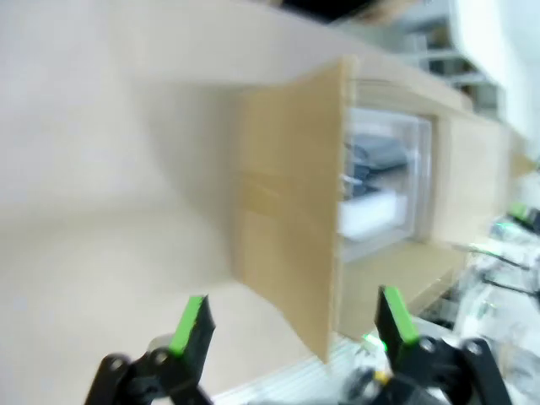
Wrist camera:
Between pixel <90, 256> and pixel <310, 382>, the one lying at greater depth is pixel <310, 382>.
From where the picture was taken, pixel <115, 203> is about 310 mm away.
In this image, the depth of pixel <89, 175> is roughly 286 mm.
